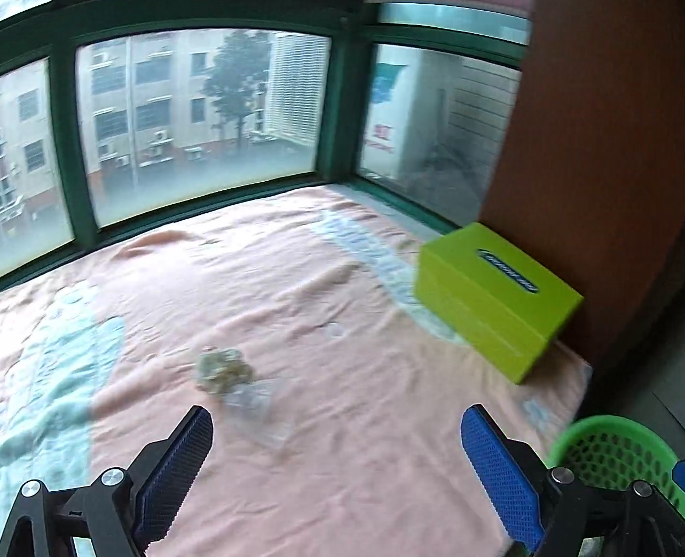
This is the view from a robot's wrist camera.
front-most of the pink blanket seen at x=336, y=490, the crumpled trash seen at x=229, y=372: The pink blanket
the spot at x=91, y=294 depth (from camera): 40.1 cm
the spot at x=331, y=195/the spot at x=483, y=253 closer to camera: The spot at x=483, y=253
farthest of the spot at x=179, y=229 and the spot at x=403, y=233: The spot at x=403, y=233
the spot at x=595, y=258 range from camera: 36.5 cm
real distance the spot at x=403, y=233 to the crumpled trash seen at x=229, y=372: 46.8 cm
